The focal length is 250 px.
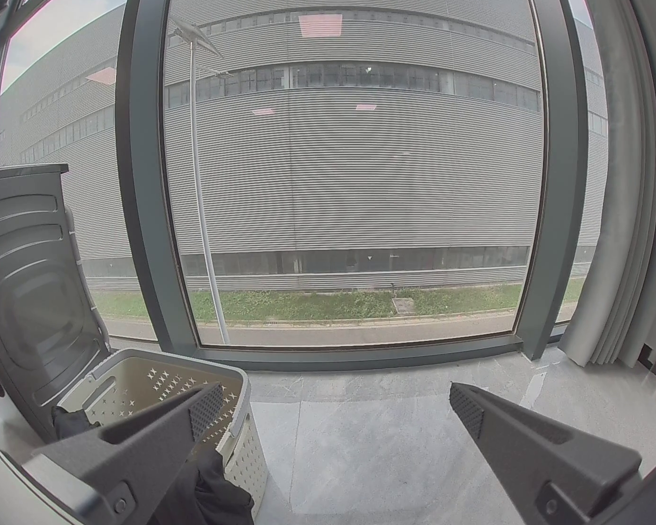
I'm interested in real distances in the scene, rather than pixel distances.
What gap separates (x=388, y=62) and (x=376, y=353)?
1053mm

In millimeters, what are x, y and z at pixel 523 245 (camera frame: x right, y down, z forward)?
(796, -67, 838)

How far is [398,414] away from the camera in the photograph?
70.1cm

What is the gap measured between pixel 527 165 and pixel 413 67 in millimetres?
559

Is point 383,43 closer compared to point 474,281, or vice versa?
point 383,43

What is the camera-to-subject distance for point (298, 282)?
87.8cm

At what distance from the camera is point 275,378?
88.1cm

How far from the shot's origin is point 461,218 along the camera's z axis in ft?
2.65

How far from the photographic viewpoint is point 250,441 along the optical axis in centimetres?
38.2

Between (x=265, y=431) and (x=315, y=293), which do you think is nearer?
(x=265, y=431)

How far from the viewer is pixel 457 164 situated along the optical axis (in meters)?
0.75

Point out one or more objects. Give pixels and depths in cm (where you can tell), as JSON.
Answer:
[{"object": "basket", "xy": [159, 380], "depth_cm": 50.3}, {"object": "white curtain", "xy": [624, 211]}]

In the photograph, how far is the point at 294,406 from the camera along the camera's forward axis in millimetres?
752

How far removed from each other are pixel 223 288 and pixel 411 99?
93.5 cm

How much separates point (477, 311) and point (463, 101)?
812 mm

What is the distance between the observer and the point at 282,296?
89.5cm

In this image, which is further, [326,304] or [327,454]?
[326,304]

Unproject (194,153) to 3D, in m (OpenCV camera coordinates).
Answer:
(-0.452, -0.368, 0.730)
